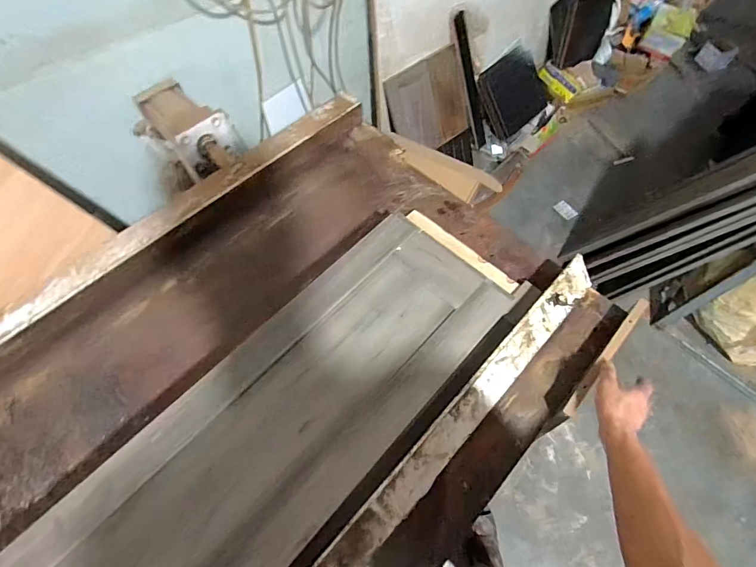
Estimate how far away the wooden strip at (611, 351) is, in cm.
67.4
